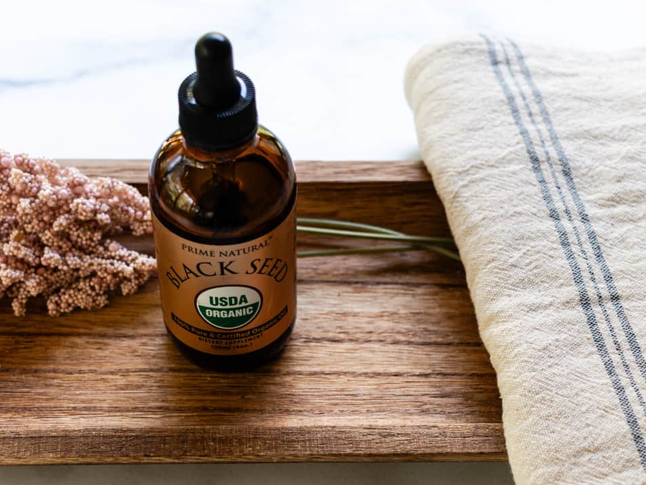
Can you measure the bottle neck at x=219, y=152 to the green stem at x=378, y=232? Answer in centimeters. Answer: 13.3
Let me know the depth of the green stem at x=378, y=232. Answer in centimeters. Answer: 52.0
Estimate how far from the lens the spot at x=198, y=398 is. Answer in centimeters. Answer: 46.1
